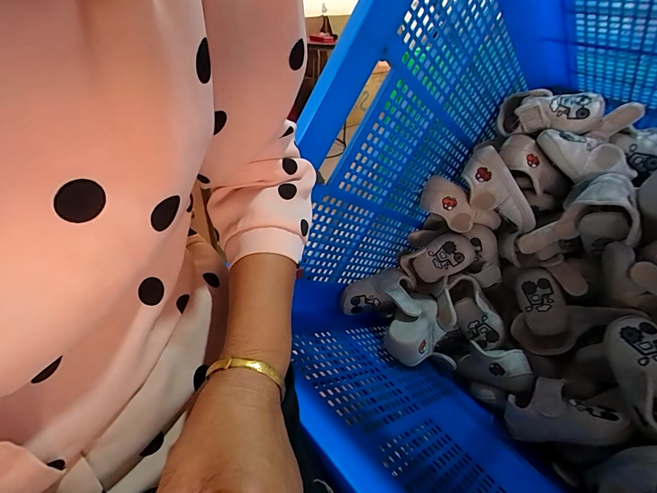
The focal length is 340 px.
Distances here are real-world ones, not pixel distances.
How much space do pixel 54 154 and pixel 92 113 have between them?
0.068ft

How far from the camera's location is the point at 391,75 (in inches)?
16.36

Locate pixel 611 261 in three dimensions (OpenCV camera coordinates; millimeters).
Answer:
(419, 22, 499)

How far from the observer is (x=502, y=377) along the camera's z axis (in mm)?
540

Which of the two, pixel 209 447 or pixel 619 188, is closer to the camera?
pixel 209 447

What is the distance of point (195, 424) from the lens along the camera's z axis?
0.607 feet

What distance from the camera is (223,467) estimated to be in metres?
0.167

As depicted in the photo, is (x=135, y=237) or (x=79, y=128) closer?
(x=79, y=128)

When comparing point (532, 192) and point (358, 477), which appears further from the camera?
point (532, 192)

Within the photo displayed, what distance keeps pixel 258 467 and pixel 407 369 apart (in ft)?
1.401

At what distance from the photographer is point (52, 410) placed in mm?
167

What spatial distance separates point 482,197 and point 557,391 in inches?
11.75

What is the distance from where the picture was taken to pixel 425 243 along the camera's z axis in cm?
64.4

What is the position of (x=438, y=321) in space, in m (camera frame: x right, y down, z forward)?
(0.195, 0.133, 0.599)

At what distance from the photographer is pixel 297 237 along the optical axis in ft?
0.925

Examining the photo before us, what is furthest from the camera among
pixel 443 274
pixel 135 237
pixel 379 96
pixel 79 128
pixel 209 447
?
pixel 443 274

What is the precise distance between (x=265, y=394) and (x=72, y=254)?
126 millimetres

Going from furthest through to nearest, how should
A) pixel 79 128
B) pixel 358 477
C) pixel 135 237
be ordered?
pixel 358 477 > pixel 135 237 > pixel 79 128

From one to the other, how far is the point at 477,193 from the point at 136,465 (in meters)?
0.526

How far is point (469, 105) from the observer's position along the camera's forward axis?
55.2 centimetres

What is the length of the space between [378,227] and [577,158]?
1.046ft

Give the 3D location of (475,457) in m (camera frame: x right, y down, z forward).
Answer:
(0.182, 0.261, 0.418)

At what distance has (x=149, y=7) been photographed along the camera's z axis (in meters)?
0.124
